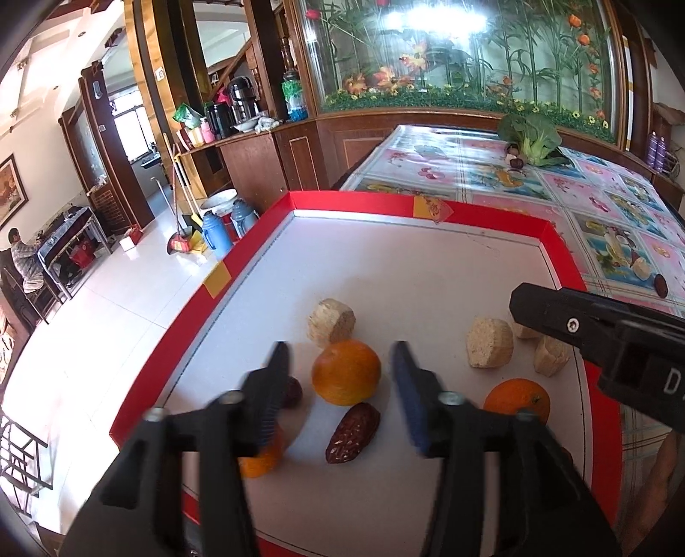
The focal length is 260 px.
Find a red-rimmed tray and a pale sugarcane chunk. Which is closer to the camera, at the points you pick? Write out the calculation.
Red-rimmed tray: at (428, 211), depth ≈ 21.2 cm
Pale sugarcane chunk: at (330, 322), depth ≈ 12.8 cm
Comparison: 12.8 < 21.2
Answer: pale sugarcane chunk
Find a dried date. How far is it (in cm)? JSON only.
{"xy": [354, 432], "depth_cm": 9.7}
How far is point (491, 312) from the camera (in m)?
0.146
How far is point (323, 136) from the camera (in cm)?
124.3
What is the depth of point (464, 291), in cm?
16.2
